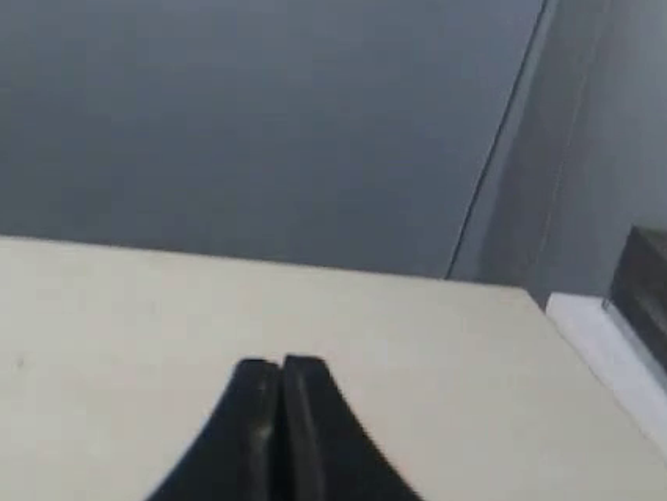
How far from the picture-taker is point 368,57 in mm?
902

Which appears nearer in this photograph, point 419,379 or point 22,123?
point 419,379

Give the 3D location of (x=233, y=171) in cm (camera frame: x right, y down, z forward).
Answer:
(-12.2, -9.5, 93.0)

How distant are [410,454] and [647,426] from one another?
19.9 centimetres

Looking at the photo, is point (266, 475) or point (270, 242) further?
point (270, 242)

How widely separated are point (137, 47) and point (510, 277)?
557 mm

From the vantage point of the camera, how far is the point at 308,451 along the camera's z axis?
0.09 m

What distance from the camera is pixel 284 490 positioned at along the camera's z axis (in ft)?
0.31

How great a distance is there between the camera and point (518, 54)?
3.074 feet

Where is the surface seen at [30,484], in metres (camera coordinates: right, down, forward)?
(-0.166, 0.128, 0.426)

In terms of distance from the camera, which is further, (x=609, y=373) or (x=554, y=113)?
(x=554, y=113)

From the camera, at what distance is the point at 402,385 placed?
22.99 inches

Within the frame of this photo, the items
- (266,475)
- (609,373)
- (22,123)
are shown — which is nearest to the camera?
(266,475)

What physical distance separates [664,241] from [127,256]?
0.46m

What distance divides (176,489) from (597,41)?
2.975 feet

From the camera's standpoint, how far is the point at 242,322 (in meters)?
0.62

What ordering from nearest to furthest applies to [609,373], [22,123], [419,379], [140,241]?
1. [419,379]
2. [609,373]
3. [22,123]
4. [140,241]

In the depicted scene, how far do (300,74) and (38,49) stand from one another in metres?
0.29

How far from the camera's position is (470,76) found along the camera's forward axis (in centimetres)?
93.7

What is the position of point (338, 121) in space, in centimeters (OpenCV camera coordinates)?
(0.6, -15.6, 92.8)

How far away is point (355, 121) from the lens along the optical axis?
3.060 feet

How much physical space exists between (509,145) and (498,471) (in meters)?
0.55

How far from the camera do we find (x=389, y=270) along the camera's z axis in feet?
3.41
